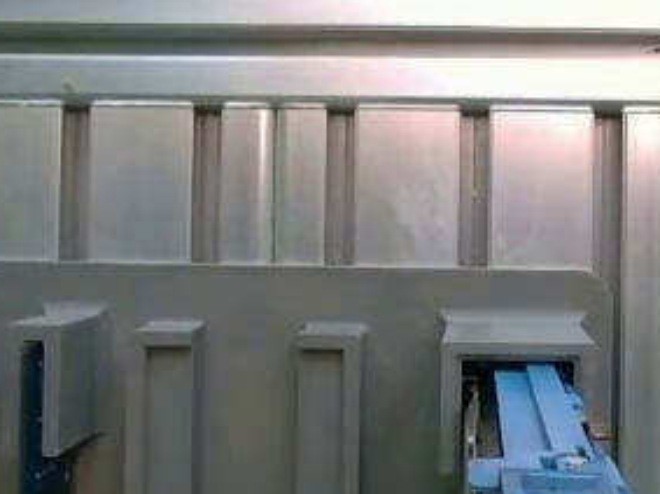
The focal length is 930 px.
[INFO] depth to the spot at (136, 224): 28.5 centimeters
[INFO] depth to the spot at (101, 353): 27.7 centimeters
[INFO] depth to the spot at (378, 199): 27.3 centimeters
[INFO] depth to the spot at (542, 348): 22.6 centimeters
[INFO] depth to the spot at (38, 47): 28.9 centimeters
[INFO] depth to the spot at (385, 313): 26.6 centimeters
